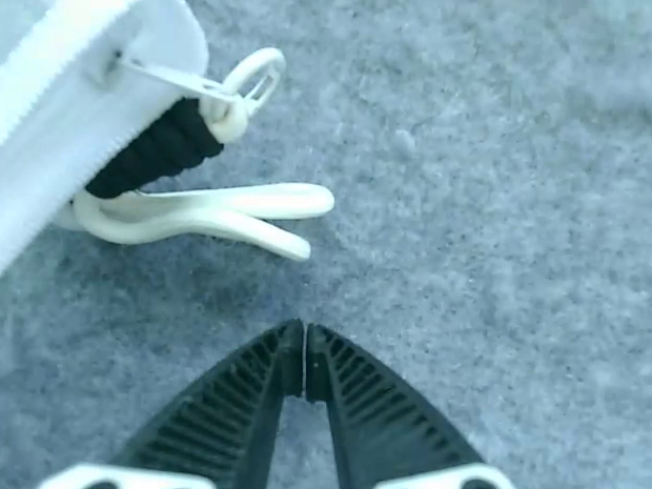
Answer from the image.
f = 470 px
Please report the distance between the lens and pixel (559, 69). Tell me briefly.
Pixel (559, 69) lies at roughly 147 mm from the camera.
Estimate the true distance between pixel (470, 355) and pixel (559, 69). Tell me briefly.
Pixel (559, 69) lies at a distance from pixel (470, 355) of about 93 mm.
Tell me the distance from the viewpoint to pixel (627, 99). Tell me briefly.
The z-distance from the camera to pixel (627, 99) is 145 mm.
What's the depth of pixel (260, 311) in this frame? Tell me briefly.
The distance from the camera to pixel (260, 311) is 136 mm.
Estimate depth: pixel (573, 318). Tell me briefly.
The range from the camera to pixel (573, 318) is 134 mm.
